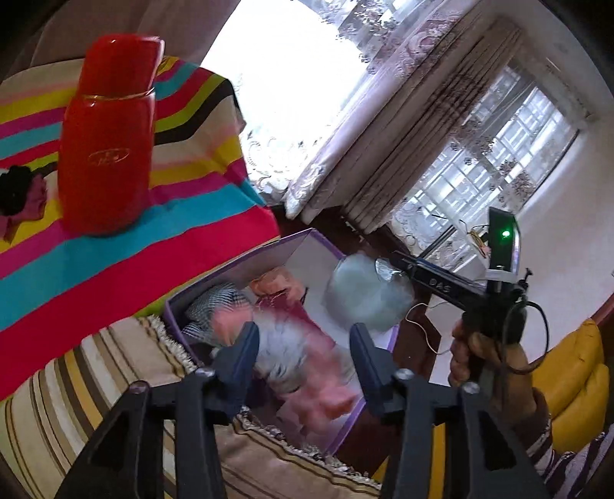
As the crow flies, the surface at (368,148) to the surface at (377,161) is 1 foot.
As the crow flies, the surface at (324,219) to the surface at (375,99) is 3 feet.
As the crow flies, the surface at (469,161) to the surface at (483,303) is 6 feet.
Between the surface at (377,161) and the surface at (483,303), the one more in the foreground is the surface at (483,303).
